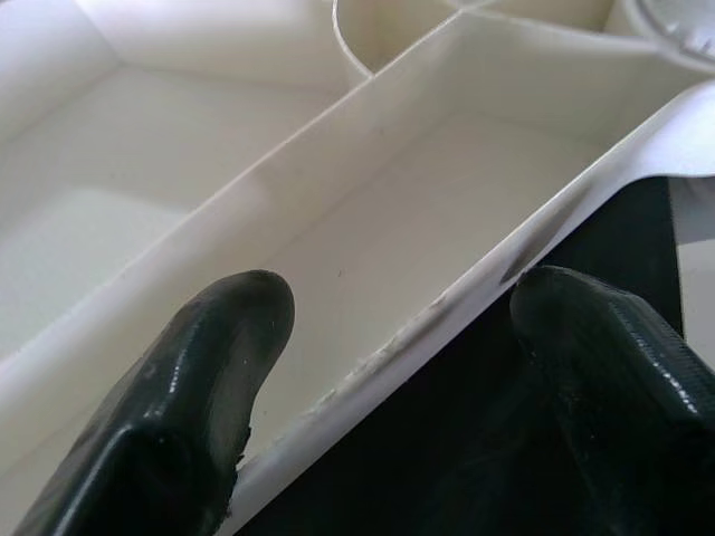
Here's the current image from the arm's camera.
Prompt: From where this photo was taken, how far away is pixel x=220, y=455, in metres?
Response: Its depth is about 0.064 m.

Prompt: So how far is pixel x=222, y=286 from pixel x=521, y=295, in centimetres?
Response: About 6.3 cm apart.

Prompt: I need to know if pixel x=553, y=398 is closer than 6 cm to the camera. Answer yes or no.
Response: no

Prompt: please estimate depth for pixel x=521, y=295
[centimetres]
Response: Looks like 10.0 cm.

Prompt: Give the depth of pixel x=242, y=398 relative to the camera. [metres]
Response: The depth is 0.073 m.

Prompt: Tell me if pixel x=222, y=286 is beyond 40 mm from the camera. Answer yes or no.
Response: yes

